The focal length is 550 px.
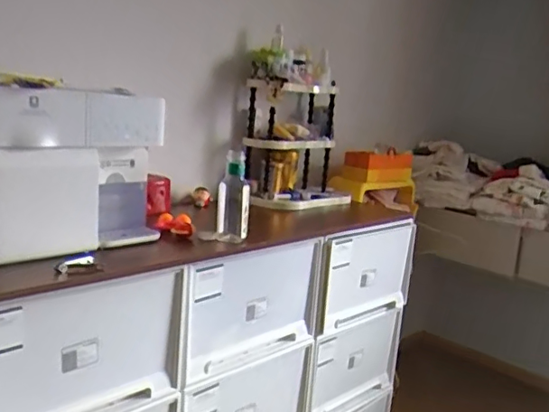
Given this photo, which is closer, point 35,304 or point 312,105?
point 35,304

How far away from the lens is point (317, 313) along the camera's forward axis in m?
1.465

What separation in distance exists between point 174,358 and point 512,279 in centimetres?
160.9

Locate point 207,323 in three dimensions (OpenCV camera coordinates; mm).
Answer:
(-147, 257, 1194)

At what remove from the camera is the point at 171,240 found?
1.212 m

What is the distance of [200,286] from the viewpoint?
115.8cm

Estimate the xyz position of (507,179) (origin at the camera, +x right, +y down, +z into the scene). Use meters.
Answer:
(0.933, -0.107, 2.189)

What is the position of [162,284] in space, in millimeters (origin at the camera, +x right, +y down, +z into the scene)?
(-222, 156, 1091)

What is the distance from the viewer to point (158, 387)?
1.124m

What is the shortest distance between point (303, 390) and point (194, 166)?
2.312 ft

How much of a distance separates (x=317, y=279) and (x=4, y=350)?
0.774 metres

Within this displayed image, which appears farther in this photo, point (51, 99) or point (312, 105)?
point (312, 105)

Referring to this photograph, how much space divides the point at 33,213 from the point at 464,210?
1.775 meters

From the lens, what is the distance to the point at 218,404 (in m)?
1.261

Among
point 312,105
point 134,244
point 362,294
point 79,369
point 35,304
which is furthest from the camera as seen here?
point 312,105

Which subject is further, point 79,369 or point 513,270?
point 513,270

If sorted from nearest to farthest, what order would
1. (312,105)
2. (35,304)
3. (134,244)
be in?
(35,304)
(134,244)
(312,105)

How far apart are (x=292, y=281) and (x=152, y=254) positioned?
381mm

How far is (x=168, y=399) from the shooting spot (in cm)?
115.1

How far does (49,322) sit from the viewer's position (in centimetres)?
93.0

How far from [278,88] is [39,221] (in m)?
0.812

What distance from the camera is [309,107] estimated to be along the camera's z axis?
176.2cm

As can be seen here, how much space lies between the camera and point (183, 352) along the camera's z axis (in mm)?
1159
